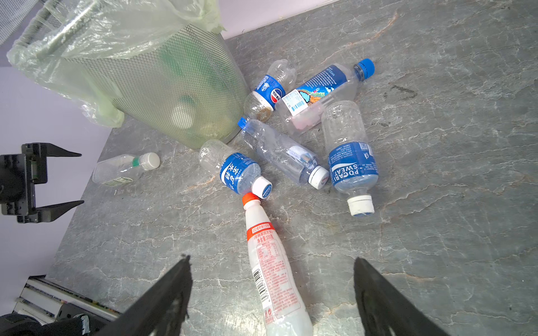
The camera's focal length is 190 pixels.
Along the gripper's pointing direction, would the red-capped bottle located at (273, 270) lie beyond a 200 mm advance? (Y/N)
N
